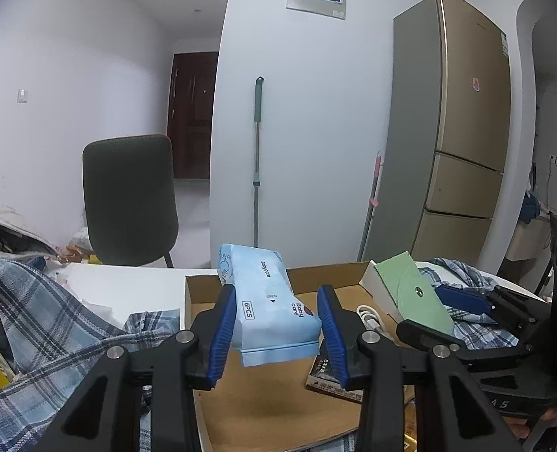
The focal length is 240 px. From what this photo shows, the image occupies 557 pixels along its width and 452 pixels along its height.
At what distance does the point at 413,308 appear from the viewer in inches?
6.27

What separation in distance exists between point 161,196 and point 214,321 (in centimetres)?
88.5

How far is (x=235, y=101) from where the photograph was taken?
3.610ft

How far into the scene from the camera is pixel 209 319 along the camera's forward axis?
89 millimetres

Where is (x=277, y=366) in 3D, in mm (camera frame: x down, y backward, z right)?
(127, -193, -1)

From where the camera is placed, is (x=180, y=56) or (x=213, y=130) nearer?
(x=213, y=130)

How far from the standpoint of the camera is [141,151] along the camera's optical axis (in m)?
0.712

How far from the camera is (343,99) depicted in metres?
1.133

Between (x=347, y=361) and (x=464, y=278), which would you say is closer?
(x=347, y=361)

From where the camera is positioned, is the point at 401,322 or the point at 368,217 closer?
the point at 401,322

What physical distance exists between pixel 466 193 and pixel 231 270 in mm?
1130

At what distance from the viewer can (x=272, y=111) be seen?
113.7cm

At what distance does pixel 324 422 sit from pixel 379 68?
148.2 centimetres

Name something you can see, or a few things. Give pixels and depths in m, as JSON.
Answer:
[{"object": "dark chair", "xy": [131, 198], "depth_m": 0.765}, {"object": "small dark packet", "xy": [324, 376], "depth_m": 0.167}, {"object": "fridge", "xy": [456, 139], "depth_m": 0.748}, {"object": "light blue Babycare wipes pack", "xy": [269, 301], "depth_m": 0.124}, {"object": "shallow cardboard box", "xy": [263, 408], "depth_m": 0.152}]

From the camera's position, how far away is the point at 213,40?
9.554ft

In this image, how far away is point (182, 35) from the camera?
2720 millimetres

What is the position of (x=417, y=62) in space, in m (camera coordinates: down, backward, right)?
(-0.774, -0.808, 0.656)

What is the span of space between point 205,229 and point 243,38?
1770 millimetres
